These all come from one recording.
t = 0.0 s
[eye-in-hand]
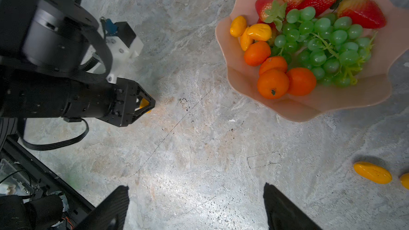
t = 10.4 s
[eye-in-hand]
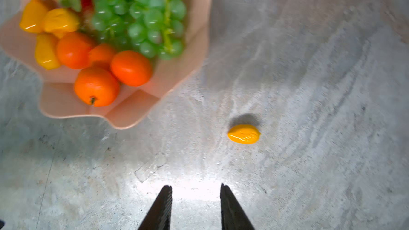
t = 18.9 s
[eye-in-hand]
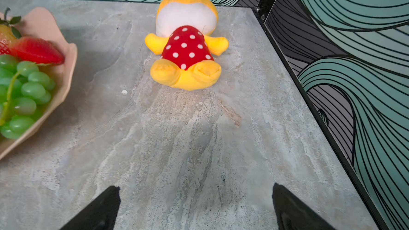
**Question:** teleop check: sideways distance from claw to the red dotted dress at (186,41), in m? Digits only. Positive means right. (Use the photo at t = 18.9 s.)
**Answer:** -0.009

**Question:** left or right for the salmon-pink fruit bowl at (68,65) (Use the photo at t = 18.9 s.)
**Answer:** left

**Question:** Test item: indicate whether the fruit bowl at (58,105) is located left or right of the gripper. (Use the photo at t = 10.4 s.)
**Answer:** left

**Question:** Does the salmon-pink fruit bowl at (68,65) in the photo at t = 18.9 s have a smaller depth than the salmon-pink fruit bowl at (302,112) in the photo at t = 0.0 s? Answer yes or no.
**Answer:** yes

